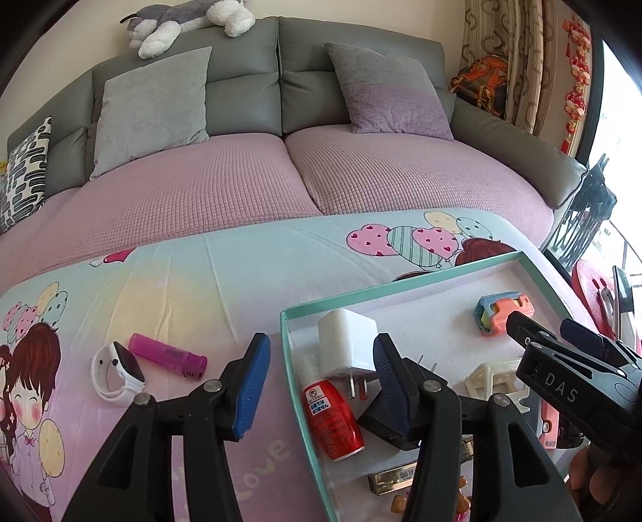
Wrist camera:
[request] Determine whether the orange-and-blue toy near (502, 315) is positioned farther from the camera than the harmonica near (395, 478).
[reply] yes
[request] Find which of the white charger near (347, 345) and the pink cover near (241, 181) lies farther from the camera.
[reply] the pink cover
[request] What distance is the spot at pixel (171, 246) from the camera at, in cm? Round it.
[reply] 26 cm
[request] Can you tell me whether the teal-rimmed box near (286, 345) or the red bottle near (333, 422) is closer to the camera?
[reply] the red bottle
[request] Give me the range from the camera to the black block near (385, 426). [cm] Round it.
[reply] 12 cm
